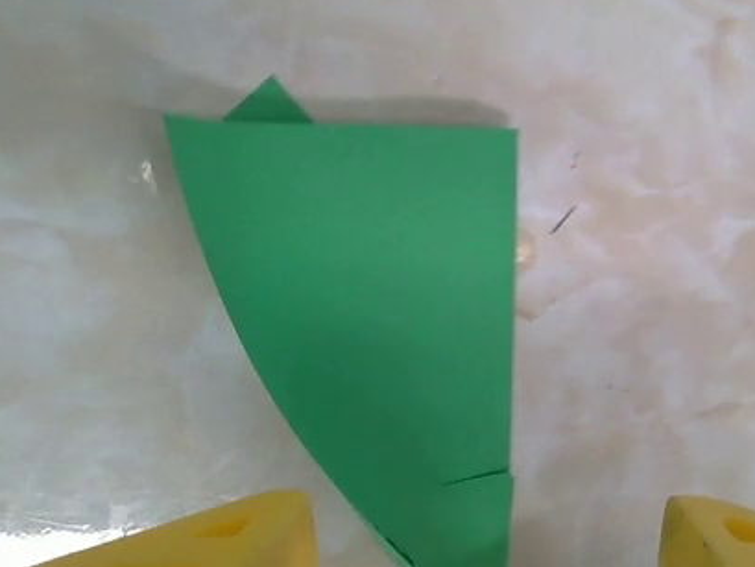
Query: Q: lateral offset of the green paper at (359, 246) from the end effector's fingertips.
Result: Best guess: 32 mm left.
Query: How far does the TCP still need to travel forward to reach the level of the green paper at (359, 246)?
Result: The green paper at (359, 246) is 90 mm ahead.
